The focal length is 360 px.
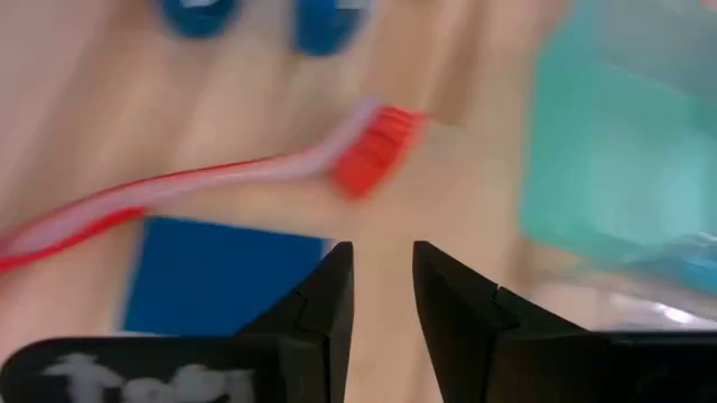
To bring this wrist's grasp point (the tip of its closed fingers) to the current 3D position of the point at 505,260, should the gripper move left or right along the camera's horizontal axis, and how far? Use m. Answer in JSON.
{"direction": "right", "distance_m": 0.093}

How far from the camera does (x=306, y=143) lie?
24.4cm

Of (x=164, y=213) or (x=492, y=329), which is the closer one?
(x=492, y=329)

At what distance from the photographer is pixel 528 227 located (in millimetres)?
261

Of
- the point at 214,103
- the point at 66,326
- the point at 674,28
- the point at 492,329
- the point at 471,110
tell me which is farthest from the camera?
the point at 674,28

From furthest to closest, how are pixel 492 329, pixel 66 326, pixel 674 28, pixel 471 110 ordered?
pixel 674 28, pixel 471 110, pixel 66 326, pixel 492 329

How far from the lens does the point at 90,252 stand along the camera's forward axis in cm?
20.3

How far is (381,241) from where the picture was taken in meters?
0.238

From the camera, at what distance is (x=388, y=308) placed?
0.228m

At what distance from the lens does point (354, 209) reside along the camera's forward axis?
0.239 metres

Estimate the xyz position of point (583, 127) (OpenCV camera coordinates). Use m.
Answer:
(0.183, -0.061, 0.293)

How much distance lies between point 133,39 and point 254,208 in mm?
141

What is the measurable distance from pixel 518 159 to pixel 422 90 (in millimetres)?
89

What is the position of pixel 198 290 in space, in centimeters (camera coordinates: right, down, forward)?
(-9.1, 5.1, 20.7)

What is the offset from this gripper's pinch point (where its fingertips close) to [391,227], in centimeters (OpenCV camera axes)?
(1.2, -0.2, 13.2)

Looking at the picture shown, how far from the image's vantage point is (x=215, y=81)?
0.796ft

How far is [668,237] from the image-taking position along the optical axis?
11.10 inches

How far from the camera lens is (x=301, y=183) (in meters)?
0.237

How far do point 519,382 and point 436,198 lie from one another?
203 millimetres

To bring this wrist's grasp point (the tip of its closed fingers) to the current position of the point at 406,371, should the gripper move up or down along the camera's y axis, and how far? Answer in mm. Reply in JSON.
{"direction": "down", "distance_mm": 84}

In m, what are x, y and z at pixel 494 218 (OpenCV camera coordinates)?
(0.098, 0.012, 0.258)

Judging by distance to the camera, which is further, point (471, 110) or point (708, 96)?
point (708, 96)

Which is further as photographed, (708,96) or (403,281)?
(708,96)

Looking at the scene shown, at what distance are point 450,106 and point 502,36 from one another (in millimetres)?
88

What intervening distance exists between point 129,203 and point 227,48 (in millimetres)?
122

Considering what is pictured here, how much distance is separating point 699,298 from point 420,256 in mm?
307

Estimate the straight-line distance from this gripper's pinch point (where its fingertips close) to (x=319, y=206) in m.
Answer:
0.132
